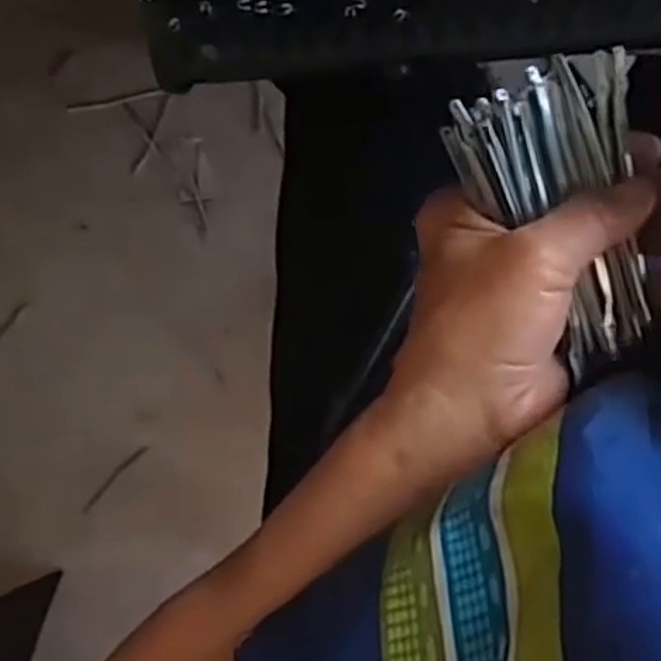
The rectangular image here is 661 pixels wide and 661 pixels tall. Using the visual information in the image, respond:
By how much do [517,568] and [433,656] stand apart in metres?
0.028

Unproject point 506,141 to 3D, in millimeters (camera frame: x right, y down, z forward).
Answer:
(60, -65, 287)

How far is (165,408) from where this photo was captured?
107.4 cm

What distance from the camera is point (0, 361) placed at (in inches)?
42.35

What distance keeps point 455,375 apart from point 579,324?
6.2 cm

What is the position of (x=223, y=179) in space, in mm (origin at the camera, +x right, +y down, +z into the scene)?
(-114, -171, 982)

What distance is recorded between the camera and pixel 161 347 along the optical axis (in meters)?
1.066

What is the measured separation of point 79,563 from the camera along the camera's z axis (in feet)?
3.696

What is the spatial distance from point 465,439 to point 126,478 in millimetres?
874

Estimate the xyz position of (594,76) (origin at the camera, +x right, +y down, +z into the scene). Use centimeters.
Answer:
(9.5, -9.2, 29.7)

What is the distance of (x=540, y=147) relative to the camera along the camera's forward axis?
0.959ft

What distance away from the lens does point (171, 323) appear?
1054 mm

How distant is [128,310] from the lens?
1050 mm

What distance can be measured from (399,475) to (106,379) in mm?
840

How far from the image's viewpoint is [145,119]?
950 mm

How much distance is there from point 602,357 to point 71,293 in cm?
82.8

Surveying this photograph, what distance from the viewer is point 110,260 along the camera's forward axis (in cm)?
102.4
